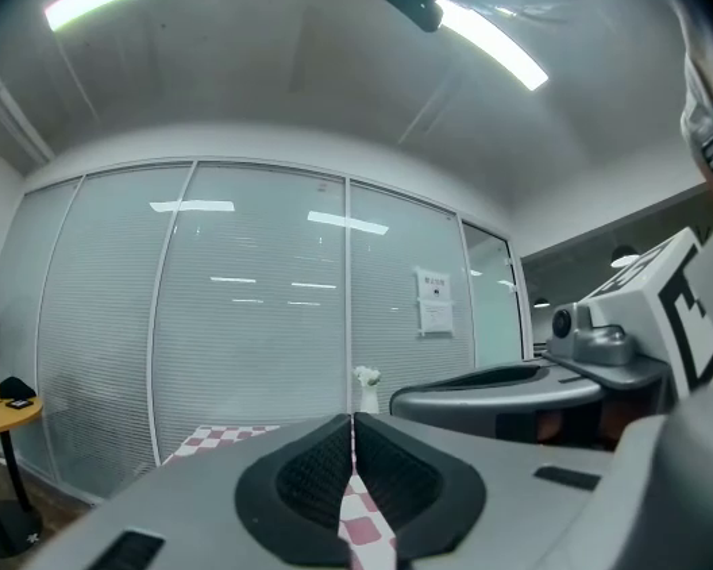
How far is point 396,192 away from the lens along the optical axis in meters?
1.598

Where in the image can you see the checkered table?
[222,434]

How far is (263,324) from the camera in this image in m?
0.999

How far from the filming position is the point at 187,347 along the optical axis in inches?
32.27

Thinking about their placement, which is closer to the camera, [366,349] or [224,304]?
[224,304]

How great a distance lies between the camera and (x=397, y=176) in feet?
5.554

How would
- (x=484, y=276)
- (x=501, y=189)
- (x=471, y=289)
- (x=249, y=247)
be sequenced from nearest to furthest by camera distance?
(x=249, y=247), (x=471, y=289), (x=484, y=276), (x=501, y=189)

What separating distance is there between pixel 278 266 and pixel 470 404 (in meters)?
1.163

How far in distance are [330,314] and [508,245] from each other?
2.287 m

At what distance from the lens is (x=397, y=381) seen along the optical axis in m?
1.173

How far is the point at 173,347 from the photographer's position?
791mm

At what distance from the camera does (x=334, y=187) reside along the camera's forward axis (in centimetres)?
142.3

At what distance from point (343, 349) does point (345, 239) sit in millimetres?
694

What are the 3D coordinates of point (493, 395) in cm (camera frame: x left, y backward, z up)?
(-6.6, -7.8, -5.1)

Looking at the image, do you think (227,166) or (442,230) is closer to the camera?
(227,166)

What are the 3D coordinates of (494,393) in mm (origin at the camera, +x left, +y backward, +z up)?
(-68, -79, -51)

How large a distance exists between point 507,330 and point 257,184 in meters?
2.495

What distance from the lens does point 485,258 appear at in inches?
74.85
